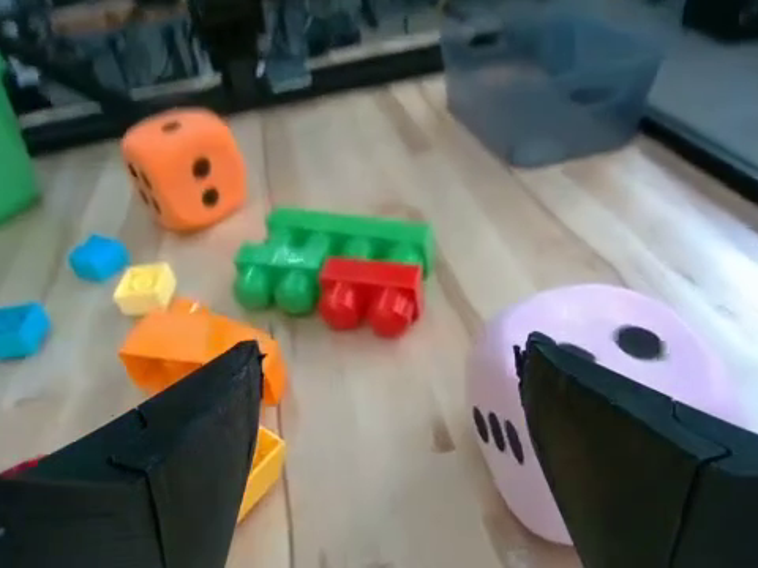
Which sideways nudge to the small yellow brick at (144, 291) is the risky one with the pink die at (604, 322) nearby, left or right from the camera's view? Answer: right
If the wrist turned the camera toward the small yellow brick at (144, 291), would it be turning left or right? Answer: left
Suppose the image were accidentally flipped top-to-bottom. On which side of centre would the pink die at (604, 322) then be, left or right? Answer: right
